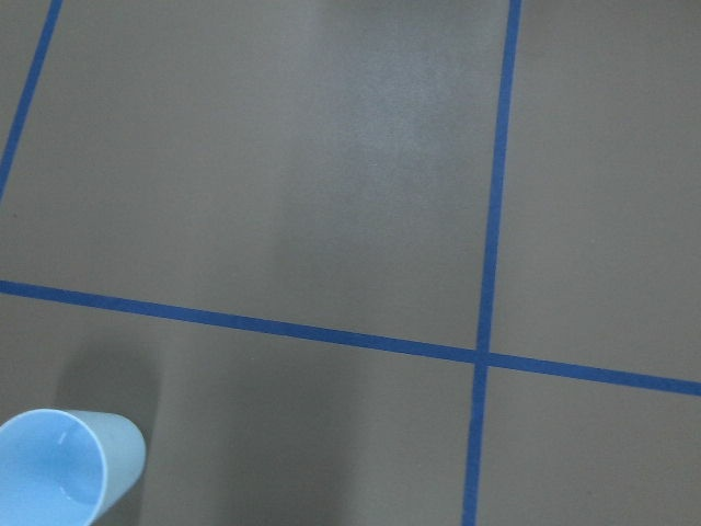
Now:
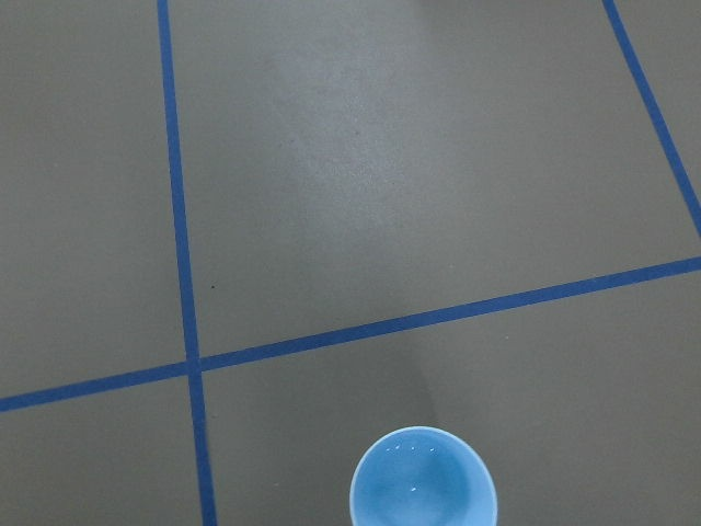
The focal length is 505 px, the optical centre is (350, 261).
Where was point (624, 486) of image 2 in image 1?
out of view
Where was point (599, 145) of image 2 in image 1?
[427, 208]
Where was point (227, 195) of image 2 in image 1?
[64, 135]
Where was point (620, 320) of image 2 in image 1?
[362, 380]
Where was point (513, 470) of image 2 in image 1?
[201, 476]
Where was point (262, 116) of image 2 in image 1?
[128, 69]
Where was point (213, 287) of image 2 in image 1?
[16, 217]
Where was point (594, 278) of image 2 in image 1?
[357, 333]
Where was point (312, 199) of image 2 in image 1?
[138, 166]
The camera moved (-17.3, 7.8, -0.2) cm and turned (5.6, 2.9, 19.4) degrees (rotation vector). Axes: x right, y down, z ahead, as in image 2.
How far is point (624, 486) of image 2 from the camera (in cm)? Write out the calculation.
Same point in image 1: out of view, so can't triangulate
Depth by eye ≈ 34.0 cm
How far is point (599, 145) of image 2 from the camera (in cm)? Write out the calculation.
Same point in image 1: (427, 208)
Lens distortion: small
Corrected for the turn = (427, 208) rotated by (-5.6, -2.9, -19.4) degrees = (388, 239)
Disparity in x = 388 - 599 = -211 px
Pixels from centre = 388 - 350 = 38 px
Depth = (focal length * move right - pixels from centre * move ahead) / disparity = (505 * (-17.3) - 38 * (-0.2)) / (-211) = (-8736.5 - (-7.6)) / (-211) = -8728.9 / (-211) = 41.4 cm
